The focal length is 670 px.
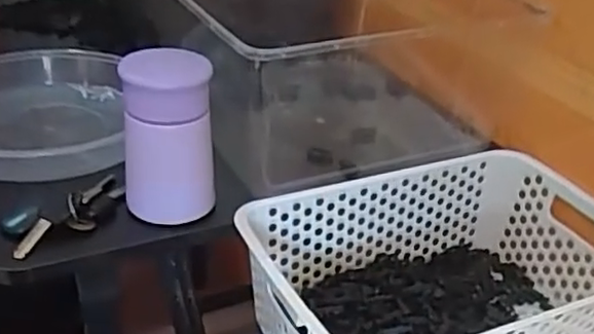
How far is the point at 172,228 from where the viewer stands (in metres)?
0.552

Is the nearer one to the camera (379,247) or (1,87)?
(379,247)

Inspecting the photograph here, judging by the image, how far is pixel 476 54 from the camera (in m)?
0.751

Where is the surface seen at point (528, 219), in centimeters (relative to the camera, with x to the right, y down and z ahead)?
(23.2, 5.4, 67.5)

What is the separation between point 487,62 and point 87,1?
644 millimetres

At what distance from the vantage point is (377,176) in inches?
24.48

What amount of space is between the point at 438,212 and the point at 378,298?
141 mm

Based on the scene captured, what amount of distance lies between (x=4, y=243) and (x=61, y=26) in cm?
51.7

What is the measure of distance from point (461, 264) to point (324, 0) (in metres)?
0.425

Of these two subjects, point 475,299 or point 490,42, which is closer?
point 475,299

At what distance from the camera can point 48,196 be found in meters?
0.580

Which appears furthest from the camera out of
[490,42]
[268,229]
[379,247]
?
[490,42]

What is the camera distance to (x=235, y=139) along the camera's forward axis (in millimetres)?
777

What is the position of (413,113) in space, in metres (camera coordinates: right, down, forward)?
(0.138, -0.061, 0.810)

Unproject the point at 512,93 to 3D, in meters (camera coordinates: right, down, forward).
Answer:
(0.228, -0.076, 0.728)

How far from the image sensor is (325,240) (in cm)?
61.7

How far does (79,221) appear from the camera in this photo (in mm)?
545

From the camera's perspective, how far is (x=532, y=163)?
663 mm

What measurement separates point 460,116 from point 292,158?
8.71 inches

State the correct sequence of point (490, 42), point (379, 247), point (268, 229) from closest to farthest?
1. point (268, 229)
2. point (379, 247)
3. point (490, 42)

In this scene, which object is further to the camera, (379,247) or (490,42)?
(490,42)

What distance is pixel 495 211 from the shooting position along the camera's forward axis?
2.294 ft

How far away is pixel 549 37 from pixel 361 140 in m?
0.202
